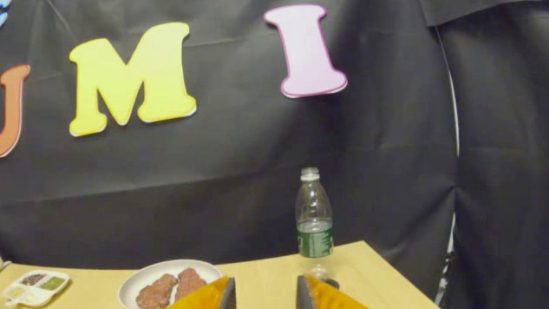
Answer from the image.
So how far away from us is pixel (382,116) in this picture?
The depth is 71.4 cm.

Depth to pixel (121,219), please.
About 63.1 cm from the camera.

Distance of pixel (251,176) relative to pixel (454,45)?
The distance is about 74.2 cm.

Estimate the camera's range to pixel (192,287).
Roughly 45.4 cm.

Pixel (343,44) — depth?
It's roughly 68.7 cm from the lens.

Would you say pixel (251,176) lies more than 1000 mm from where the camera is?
Nope.

